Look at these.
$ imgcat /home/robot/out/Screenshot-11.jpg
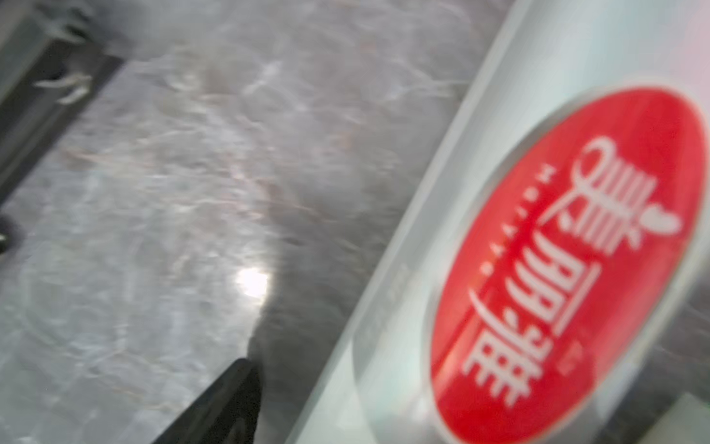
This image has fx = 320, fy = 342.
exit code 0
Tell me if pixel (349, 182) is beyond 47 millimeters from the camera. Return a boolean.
True
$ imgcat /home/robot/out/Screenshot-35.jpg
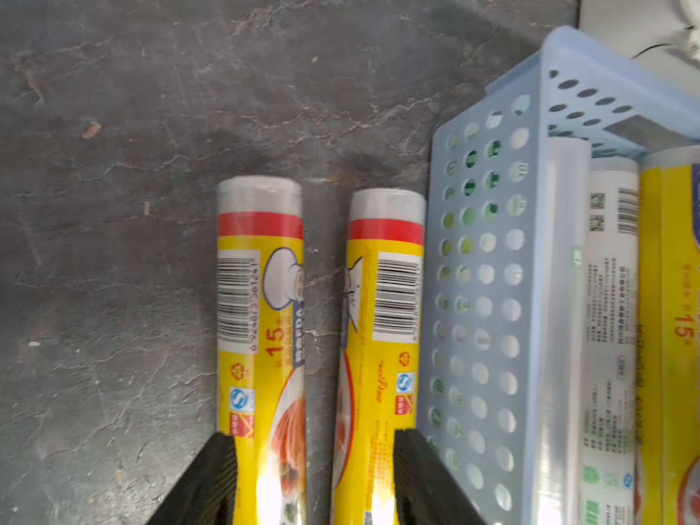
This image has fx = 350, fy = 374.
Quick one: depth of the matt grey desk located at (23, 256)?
Roughly 131 millimeters.
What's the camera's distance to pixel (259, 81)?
Roughly 182 millimeters.
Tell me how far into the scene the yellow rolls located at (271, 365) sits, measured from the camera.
Roughly 142 millimeters.
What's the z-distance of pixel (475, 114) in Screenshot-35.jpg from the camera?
Roughly 196 millimeters.
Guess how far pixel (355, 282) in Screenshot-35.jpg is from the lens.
Roughly 178 millimeters.
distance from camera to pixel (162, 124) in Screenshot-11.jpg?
Roughly 91 millimeters.
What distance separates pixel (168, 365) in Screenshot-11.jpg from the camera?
Roughly 105 millimeters.
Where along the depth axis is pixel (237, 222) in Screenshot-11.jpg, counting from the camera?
Roughly 95 millimeters.
